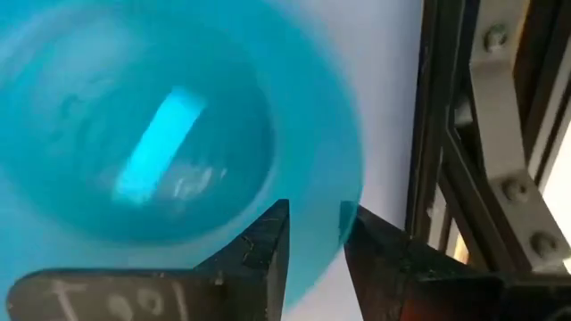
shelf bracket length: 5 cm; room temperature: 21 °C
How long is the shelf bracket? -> 5 cm
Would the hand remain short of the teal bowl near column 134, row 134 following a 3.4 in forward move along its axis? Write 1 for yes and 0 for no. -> 0
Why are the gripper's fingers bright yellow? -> They aren't yellow; the gripper's fingers are black or very dark.
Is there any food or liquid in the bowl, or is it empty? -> It looks empty, with only light reflecting off its inside.
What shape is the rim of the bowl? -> Rounded, like a circle or oval
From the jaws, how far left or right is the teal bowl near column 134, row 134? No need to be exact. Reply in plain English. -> From here, 3 in left.
